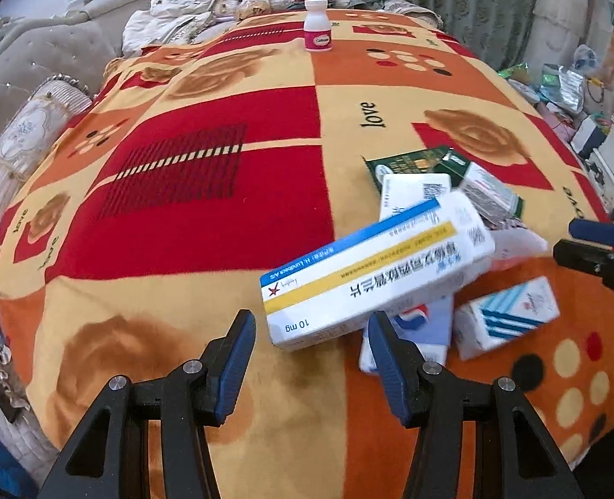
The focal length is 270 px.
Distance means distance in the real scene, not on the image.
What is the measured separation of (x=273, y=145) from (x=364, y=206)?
10.7cm

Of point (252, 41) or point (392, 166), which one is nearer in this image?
point (392, 166)

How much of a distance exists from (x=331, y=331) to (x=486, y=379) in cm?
10.4

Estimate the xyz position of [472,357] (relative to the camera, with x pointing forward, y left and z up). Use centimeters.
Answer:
(11.6, -9.0, -5.9)

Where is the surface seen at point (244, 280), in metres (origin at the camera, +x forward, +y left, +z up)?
(0.164, 0.040, -0.019)

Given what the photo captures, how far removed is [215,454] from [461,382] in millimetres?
131

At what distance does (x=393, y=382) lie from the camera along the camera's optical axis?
74 mm

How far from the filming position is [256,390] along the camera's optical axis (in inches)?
5.08

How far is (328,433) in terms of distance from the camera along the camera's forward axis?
0.377 feet

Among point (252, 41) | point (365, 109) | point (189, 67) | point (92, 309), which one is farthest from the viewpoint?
point (252, 41)

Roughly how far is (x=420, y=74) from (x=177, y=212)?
1.278 ft

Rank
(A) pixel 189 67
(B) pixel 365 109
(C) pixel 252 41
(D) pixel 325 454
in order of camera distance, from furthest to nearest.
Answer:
(C) pixel 252 41
(A) pixel 189 67
(B) pixel 365 109
(D) pixel 325 454

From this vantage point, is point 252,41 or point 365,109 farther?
point 252,41

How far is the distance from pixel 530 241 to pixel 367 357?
0.130 metres

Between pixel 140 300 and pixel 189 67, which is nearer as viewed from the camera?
pixel 140 300

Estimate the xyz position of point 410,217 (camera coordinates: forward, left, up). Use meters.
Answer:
(0.127, -0.053, 0.016)

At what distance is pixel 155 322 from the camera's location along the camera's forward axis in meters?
0.151

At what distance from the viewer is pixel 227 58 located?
39.0 centimetres

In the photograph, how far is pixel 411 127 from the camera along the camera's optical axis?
242 millimetres

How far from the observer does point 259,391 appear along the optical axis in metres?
0.129

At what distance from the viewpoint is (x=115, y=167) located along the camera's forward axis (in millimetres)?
249

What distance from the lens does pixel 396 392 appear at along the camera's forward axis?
70 millimetres

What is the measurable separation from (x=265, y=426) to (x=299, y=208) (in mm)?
146
